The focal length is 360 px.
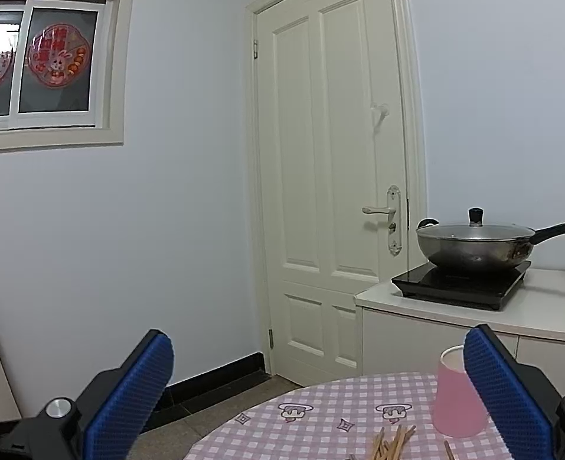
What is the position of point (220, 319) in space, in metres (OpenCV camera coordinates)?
(-0.330, 0.466, 1.863)

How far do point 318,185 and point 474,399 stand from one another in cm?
126.6

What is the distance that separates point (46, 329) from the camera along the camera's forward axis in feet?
4.181

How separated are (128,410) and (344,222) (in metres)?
1.442

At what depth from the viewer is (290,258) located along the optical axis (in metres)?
1.762

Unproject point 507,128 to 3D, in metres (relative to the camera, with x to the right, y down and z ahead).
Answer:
(0.691, -0.319, 0.948)

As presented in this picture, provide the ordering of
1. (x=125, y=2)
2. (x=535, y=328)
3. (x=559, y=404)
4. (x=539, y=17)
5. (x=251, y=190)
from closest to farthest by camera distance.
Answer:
(x=559, y=404)
(x=535, y=328)
(x=539, y=17)
(x=125, y=2)
(x=251, y=190)

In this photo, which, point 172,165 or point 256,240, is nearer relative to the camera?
point 172,165

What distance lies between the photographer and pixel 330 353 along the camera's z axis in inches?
64.60

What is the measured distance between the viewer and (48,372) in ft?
4.133

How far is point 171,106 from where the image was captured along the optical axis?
1630 millimetres

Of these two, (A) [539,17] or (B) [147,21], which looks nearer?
(A) [539,17]

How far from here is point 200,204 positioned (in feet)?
5.781

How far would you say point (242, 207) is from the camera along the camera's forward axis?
6.316 feet

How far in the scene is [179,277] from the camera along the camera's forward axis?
1702mm

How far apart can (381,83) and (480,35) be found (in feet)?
1.399

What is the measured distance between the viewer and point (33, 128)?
4.184ft

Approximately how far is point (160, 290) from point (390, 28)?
4.908 feet

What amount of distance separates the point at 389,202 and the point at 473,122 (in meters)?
0.428

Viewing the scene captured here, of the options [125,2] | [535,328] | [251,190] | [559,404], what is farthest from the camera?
[251,190]

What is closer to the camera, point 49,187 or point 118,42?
point 49,187

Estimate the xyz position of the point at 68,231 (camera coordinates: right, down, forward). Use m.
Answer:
(-0.901, 0.008, 1.348)

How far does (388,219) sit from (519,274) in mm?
615
